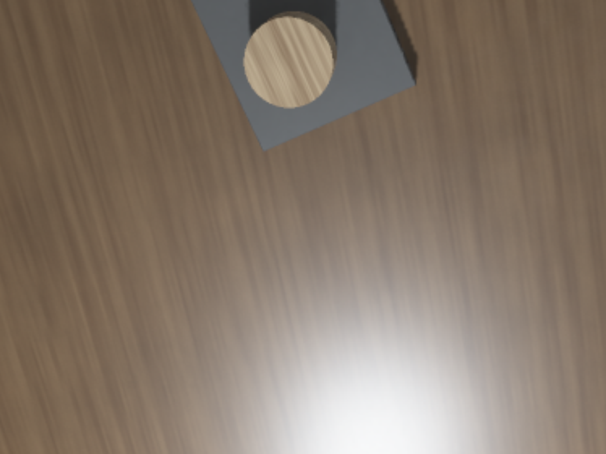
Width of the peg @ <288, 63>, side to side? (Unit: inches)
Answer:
1.4
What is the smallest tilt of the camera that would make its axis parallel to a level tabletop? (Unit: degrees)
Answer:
71
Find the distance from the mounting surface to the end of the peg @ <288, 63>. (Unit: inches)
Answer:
0.8
